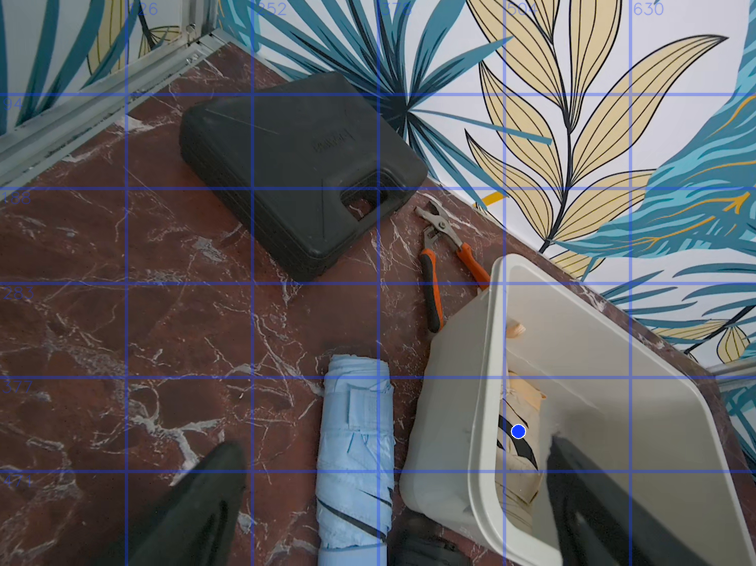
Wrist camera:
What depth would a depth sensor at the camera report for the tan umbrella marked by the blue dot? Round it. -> about 0.36 m
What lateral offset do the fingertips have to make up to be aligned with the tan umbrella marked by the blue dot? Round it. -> 0.13 m to the right
